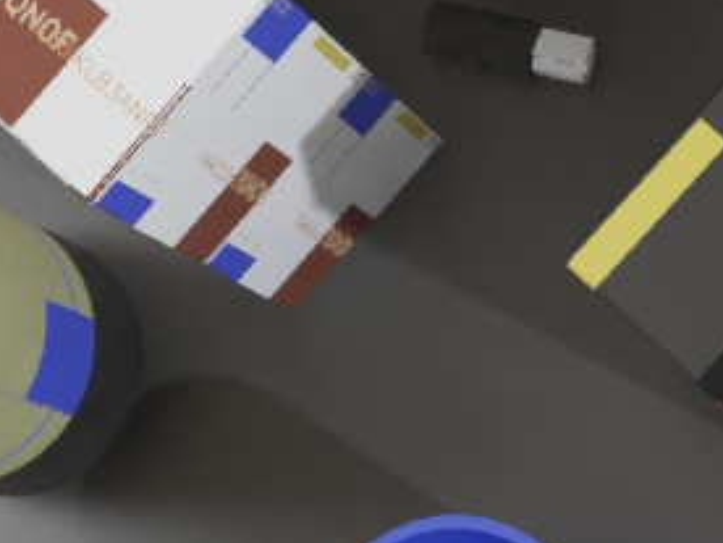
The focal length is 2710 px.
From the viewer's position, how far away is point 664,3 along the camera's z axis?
2.467ft

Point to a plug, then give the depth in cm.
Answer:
(504, 43), 75.0 cm

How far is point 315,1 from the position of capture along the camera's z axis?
30.64 inches

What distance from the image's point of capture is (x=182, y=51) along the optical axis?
0.610 metres

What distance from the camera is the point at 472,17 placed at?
2.473 feet
